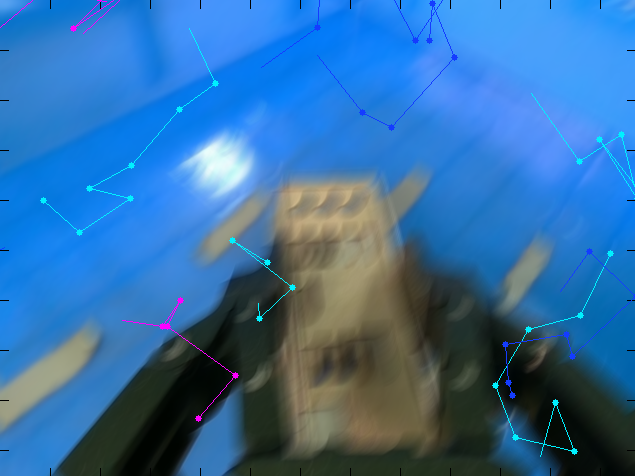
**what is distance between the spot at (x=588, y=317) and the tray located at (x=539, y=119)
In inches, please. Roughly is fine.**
Roughly 5 inches.

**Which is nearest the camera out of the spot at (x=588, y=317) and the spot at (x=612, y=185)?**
The spot at (x=588, y=317).

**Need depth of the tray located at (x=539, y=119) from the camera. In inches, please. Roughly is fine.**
Roughly 11 inches.

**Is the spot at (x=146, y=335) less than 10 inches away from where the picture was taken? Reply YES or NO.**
YES.

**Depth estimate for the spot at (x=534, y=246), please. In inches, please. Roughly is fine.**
Roughly 9 inches.

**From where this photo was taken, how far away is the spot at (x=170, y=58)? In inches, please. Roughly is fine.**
Roughly 10 inches.

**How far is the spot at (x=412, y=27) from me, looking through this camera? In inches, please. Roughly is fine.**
Roughly 13 inches.

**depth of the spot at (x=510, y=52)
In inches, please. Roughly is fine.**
Roughly 11 inches.

